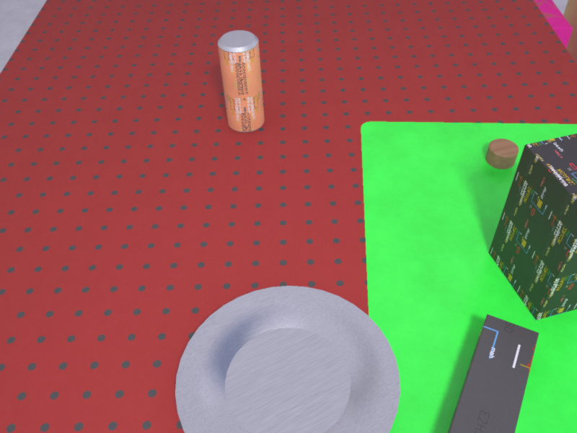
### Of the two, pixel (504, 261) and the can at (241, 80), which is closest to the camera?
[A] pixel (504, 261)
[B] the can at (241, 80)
[A] pixel (504, 261)

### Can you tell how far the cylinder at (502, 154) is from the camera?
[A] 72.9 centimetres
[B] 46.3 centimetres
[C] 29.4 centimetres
[A] 72.9 centimetres

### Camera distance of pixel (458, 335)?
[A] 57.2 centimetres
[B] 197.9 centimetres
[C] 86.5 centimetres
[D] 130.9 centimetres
[A] 57.2 centimetres

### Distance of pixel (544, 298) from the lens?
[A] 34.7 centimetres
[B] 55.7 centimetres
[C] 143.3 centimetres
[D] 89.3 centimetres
[B] 55.7 centimetres

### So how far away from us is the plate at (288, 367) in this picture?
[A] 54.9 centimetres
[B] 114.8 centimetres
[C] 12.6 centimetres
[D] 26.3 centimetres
[A] 54.9 centimetres

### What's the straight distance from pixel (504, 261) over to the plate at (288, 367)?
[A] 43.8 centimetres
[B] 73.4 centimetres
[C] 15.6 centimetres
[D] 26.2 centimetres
[D] 26.2 centimetres

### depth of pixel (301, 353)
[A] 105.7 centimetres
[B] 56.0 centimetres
[B] 56.0 centimetres

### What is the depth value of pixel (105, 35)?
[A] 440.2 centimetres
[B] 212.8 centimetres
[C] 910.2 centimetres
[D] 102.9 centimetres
[D] 102.9 centimetres

